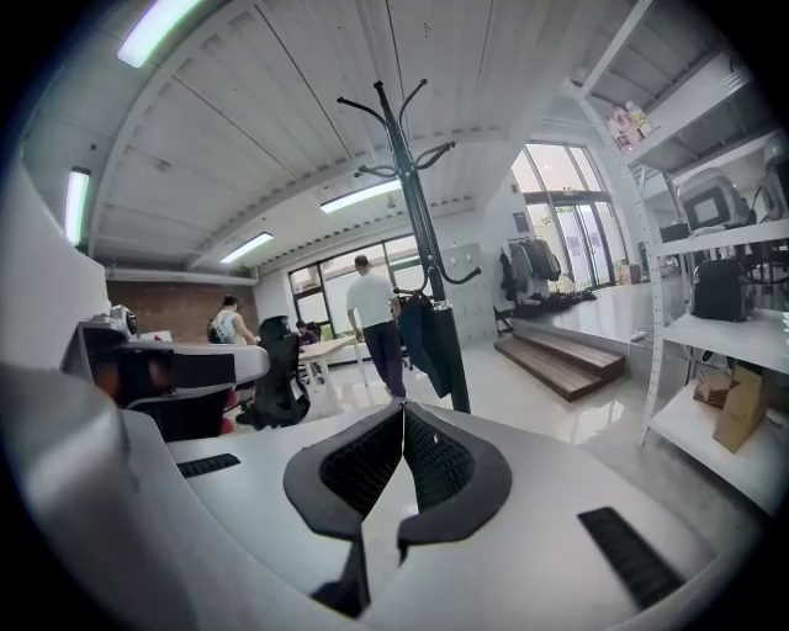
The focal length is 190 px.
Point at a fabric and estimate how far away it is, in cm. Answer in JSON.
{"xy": [371, 292], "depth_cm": 184.9}
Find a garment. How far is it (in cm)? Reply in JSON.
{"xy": [382, 338], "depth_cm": 189.9}
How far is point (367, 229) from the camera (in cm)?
363.5
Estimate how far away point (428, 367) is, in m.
0.440
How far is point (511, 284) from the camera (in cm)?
310.5
